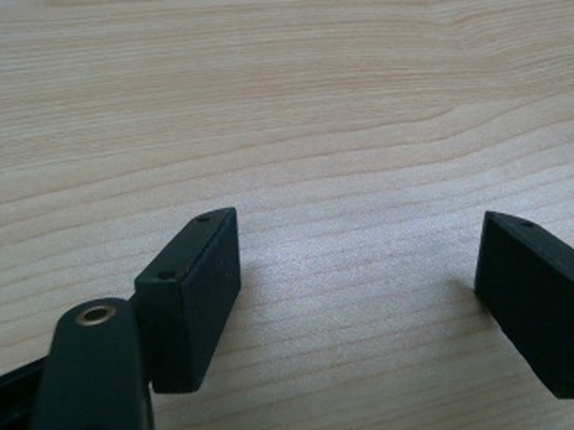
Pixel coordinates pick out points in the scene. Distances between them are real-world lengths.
Measured point to point, the spot at (409, 366) and the spot at (178, 122) are 11 cm apart.
Measured point to point, the spot at (0, 147) and the spot at (103, 20) are 7 cm apart.
Measured point to point, the spot at (418, 124) and the spot at (185, 389) are 11 cm apart.
The range offset of the spot at (103, 20) beyond the spot at (185, 389) is 10 cm.
Measured from the camera, the spot at (178, 122) is 14 cm away.
Behind the spot at (171, 337), at a greater camera distance, sits the spot at (409, 366), by 3 cm.
The camera's distance to the spot at (0, 147) comes out to 14 cm.
